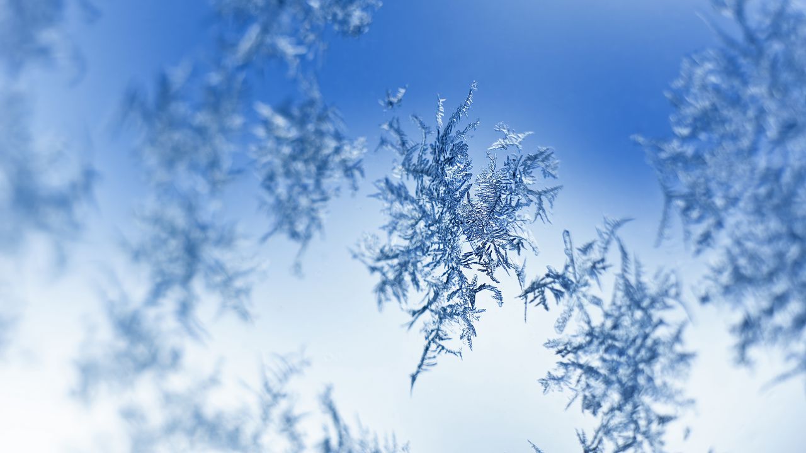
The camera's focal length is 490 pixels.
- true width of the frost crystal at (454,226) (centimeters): 1.3
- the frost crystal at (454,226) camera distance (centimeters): 3.9
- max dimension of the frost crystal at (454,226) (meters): 0.024
